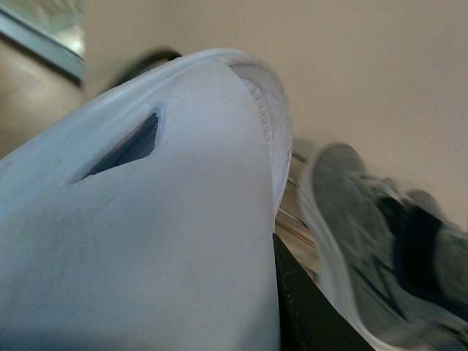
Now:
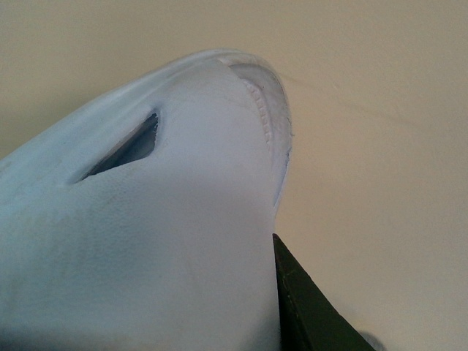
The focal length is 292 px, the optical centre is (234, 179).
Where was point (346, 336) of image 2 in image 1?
on the gripper
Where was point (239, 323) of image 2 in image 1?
on the gripper
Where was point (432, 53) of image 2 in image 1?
out of view
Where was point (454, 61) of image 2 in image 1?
out of view
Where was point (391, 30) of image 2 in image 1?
out of view
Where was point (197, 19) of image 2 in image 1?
out of view
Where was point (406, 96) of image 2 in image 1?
out of view
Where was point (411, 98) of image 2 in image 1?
out of view
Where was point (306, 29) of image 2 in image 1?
out of view
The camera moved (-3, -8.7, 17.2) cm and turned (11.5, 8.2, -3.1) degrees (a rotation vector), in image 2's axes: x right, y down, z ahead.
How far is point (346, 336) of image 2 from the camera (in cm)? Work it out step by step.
Same point in image 1: it moves with the camera, so can't triangulate
Depth ≈ 6.0 cm
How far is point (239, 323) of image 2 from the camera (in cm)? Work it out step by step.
Same point in image 1: it moves with the camera, so can't triangulate
Depth ≈ 6.2 cm
